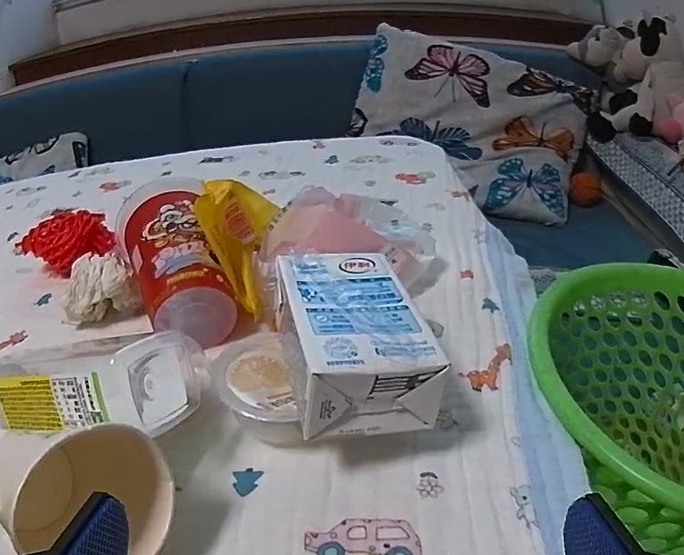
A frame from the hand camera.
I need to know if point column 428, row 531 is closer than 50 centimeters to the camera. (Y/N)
Y

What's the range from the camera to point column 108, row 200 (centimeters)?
around 60.7 centimeters

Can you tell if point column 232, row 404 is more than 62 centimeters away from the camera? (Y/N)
N

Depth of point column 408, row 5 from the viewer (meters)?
around 1.765 meters

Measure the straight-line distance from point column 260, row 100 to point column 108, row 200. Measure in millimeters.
around 873 millimeters

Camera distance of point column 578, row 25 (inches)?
around 61.3 inches

